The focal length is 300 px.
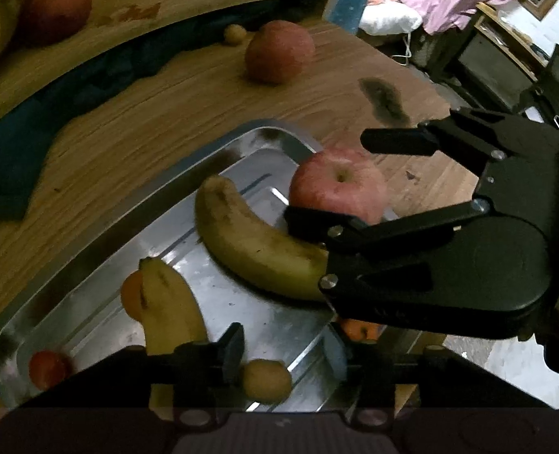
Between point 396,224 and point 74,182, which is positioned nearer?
point 396,224

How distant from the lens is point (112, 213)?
0.587ft

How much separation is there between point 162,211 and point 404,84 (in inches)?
13.09

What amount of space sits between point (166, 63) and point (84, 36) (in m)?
0.101

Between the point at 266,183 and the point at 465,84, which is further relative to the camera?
the point at 465,84

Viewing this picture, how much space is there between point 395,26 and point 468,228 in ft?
5.888

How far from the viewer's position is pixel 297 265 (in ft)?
0.549

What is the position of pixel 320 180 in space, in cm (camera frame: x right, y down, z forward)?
(2.3, -2.7, 17.3)

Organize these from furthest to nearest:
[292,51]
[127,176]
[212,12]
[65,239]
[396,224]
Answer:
1. [212,12]
2. [292,51]
3. [127,176]
4. [65,239]
5. [396,224]

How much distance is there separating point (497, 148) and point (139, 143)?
24.8 centimetres

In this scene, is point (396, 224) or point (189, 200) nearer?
point (396, 224)

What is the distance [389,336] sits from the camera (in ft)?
0.614

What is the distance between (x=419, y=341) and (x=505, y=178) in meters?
0.134

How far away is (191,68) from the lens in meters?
0.276

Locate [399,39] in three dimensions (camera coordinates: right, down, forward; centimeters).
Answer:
(77.7, -126.4, 161.8)

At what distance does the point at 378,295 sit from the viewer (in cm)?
9.5

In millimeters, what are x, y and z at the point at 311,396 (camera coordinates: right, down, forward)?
(20, 104, 166)

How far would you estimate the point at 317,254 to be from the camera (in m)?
0.174

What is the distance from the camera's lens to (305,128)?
0.867 feet

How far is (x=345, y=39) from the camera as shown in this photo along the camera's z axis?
0.366 metres

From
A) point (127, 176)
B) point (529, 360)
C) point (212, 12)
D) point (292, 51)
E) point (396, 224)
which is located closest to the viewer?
point (396, 224)

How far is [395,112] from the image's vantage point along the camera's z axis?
12.04 inches

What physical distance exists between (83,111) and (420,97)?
382mm
